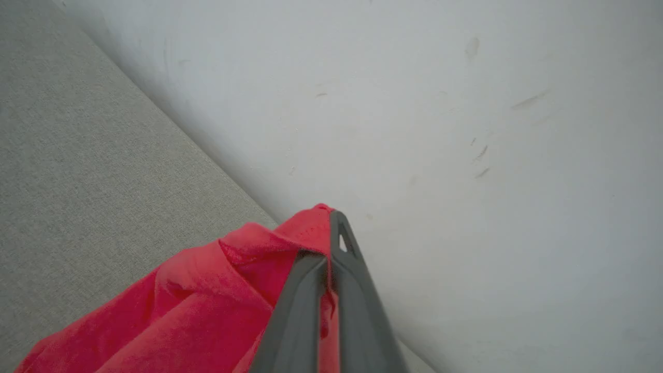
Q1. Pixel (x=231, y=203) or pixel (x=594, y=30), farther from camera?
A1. pixel (x=231, y=203)

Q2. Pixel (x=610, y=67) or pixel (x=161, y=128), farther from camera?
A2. pixel (x=161, y=128)

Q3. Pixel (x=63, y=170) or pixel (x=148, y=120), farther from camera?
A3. pixel (x=148, y=120)

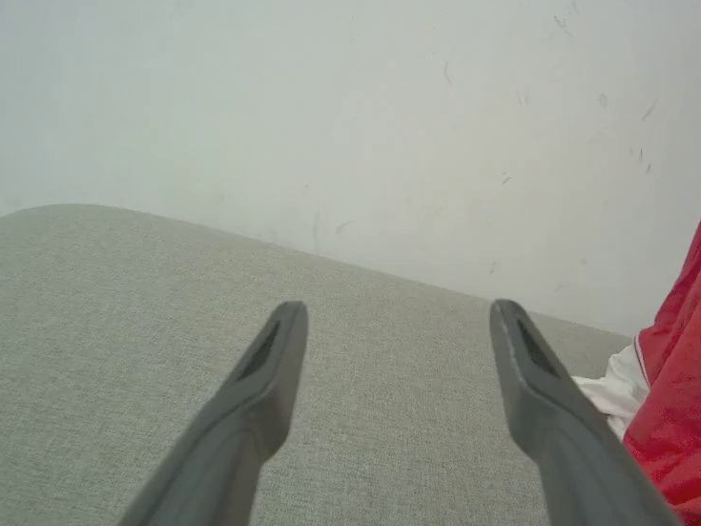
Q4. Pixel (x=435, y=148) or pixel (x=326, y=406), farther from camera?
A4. pixel (x=435, y=148)

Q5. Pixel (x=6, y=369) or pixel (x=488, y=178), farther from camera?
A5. pixel (x=488, y=178)

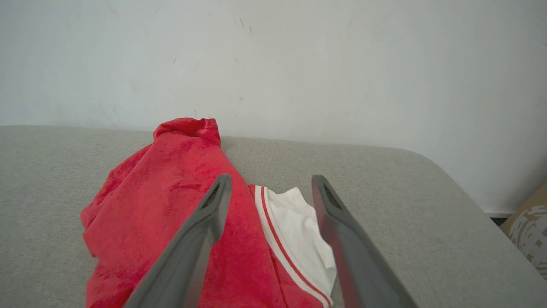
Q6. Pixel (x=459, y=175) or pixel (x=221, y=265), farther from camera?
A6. pixel (x=459, y=175)

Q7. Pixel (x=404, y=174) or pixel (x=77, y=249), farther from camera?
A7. pixel (x=404, y=174)

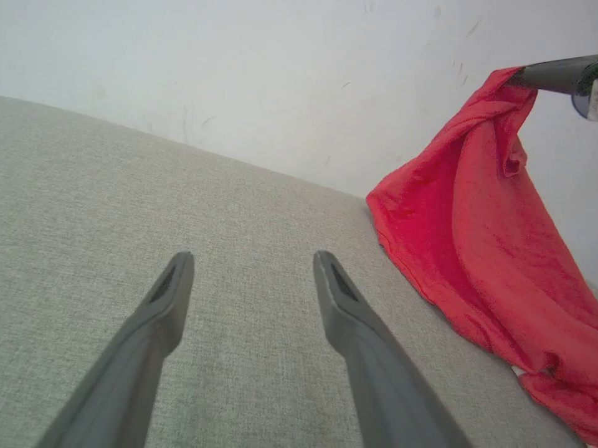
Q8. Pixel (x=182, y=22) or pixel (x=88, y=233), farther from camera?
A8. pixel (x=182, y=22)

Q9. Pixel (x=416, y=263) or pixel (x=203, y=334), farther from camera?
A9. pixel (x=416, y=263)

